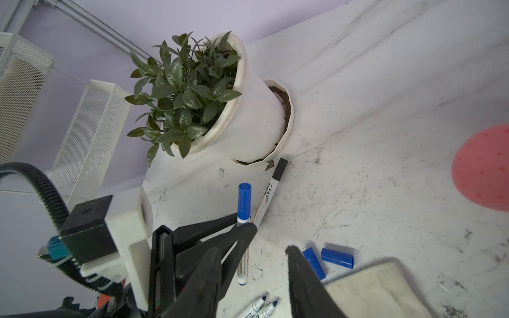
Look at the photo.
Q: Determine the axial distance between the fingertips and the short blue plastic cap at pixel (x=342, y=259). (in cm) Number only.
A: 7.0
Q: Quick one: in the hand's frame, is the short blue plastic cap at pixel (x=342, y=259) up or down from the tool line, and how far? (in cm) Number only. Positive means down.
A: 10.7
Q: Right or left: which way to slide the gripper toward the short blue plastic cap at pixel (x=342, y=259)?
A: right
